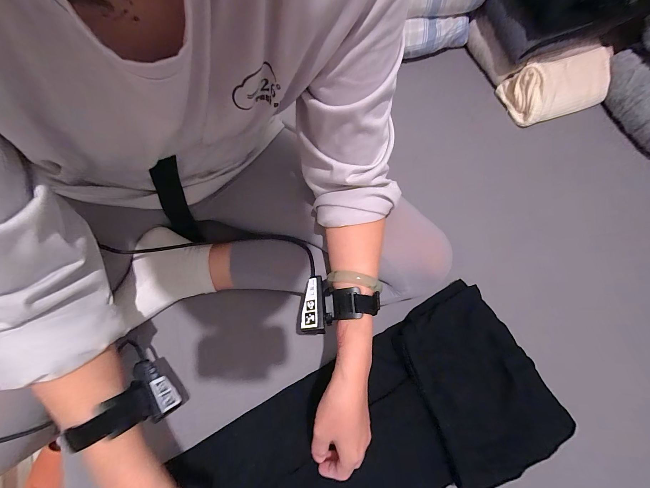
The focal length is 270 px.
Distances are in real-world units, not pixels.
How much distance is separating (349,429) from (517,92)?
760 mm

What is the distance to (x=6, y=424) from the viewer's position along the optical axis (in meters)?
0.35

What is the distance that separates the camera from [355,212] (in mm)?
323

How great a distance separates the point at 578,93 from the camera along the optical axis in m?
0.64

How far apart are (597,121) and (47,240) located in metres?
1.07

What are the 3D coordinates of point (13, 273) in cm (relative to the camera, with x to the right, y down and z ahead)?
(-25.5, 2.4, 22.4)

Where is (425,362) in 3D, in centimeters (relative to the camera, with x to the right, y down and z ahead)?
(15.1, 17.8, 41.3)

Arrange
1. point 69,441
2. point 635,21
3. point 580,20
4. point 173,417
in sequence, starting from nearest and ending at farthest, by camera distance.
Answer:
point 69,441
point 173,417
point 580,20
point 635,21

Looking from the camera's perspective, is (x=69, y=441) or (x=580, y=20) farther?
(x=580, y=20)

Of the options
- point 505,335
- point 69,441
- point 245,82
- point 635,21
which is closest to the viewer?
point 245,82

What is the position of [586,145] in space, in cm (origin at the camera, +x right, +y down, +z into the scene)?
(69.8, -26.4, 73.3)

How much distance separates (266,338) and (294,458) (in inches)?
6.43

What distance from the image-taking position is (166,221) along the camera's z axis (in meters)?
0.43

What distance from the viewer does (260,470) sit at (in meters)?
0.37

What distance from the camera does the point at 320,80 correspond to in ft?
0.82

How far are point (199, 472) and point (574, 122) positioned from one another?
110.8cm

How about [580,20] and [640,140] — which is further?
[640,140]

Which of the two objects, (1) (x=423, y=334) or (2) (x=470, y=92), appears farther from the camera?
(2) (x=470, y=92)

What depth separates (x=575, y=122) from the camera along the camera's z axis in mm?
733

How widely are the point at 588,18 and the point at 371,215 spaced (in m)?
0.62

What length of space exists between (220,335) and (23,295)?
232 mm

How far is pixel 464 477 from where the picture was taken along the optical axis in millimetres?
348

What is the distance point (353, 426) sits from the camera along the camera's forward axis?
0.951 feet
